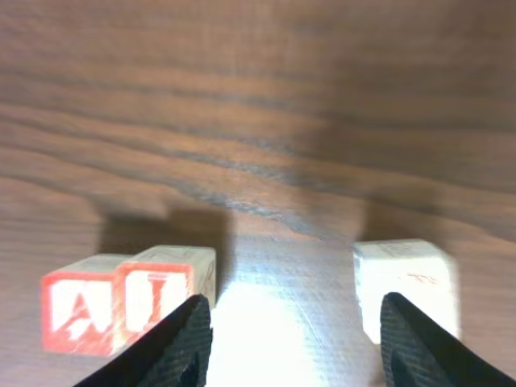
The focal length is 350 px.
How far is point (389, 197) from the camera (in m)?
0.15
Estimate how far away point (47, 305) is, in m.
0.14
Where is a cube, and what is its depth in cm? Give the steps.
Location: (77, 301)
Edge pixels: (79, 352), (86, 259)
Apparent size = √((86 − 79)² + (352 − 259)²) = 93 px
Real size ≈ 3.7 cm
Depth = focal length × real size / apparent size = 350 × 3.7 / 93 = 13.9 cm
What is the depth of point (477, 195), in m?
0.15
